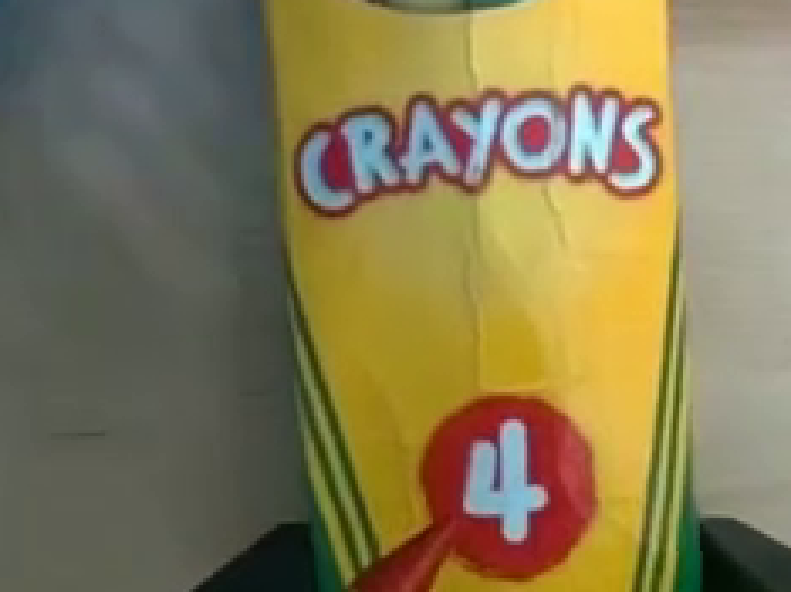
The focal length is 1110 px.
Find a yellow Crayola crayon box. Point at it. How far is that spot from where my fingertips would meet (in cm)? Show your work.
Where the fingertips would meet: at (535, 589), depth ≈ 10.9 cm
Yellow Crayola crayon box: at (501, 373), depth ≈ 8.8 cm
Forward = object depth - fingertip depth = 8.8 - 10.9 = -2.1 cm
Right of the fingertips ≈ -0.5 cm
Down from the fingertips ≈ -2.1 cm
Total distance = √(forward² + right² + down²) = √((-2.1)² + (-0.5)² + (-2.1)²) = 3.0 cm
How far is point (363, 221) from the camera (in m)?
0.09
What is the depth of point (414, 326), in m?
0.09
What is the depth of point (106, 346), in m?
0.11
